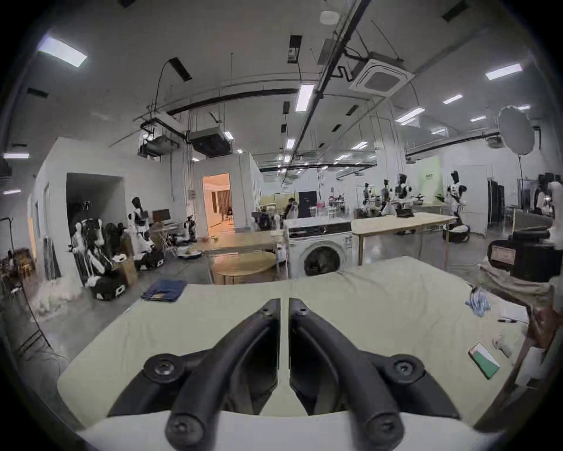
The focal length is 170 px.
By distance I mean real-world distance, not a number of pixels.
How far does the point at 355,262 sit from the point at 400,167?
625.0cm

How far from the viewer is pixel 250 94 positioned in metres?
3.076

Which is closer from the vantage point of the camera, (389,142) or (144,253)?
(144,253)

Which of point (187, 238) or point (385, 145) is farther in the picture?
point (385, 145)

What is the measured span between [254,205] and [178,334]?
6039mm

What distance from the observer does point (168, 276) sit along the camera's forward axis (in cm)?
246.3

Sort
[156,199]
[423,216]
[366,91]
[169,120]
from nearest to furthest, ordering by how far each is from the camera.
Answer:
[423,216]
[366,91]
[169,120]
[156,199]

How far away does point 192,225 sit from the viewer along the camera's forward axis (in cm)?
350.7

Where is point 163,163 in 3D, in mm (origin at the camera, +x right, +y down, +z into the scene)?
(-4405, -2333, 4950)

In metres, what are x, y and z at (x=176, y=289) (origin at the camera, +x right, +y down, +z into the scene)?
(-0.681, 0.408, 0.889)

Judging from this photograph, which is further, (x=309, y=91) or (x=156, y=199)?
(x=156, y=199)

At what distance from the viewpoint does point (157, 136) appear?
12.640 feet

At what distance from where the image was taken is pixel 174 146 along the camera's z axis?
4543 mm

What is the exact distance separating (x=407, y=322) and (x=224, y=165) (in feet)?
22.237

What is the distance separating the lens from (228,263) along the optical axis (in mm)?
1866

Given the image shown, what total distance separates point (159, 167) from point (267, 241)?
227.27 inches

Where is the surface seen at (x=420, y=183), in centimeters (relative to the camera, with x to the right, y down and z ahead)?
(433.8, -131.3, 394.3)

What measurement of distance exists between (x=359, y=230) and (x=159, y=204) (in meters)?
5.901

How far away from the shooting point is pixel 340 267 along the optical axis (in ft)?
4.897

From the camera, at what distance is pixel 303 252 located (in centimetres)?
143.9

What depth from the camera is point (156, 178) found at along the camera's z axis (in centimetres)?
458.1

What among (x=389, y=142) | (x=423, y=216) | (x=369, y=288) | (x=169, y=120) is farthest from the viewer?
(x=389, y=142)

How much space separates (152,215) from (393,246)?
21.167 feet
